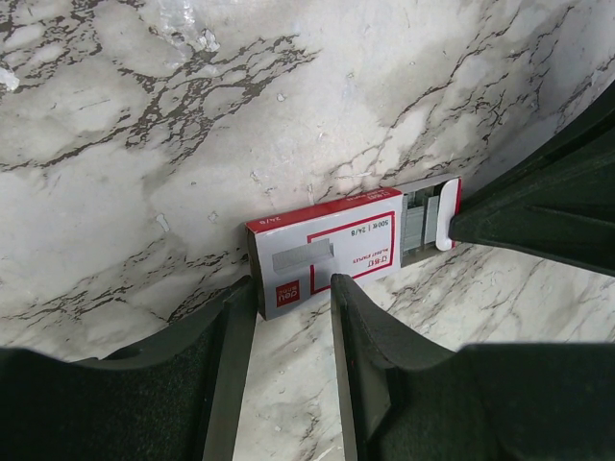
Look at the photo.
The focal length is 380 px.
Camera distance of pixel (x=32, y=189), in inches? Maybe 4.1 inches.
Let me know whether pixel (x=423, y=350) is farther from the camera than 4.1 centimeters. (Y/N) Y
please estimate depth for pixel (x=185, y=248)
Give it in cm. It's about 13.3 centimeters away.
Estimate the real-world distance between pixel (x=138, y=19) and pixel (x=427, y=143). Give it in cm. 12.3 centimeters
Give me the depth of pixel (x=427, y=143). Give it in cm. It's 17.1 centimeters away.
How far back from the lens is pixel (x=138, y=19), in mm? The depth is 104 millimeters.
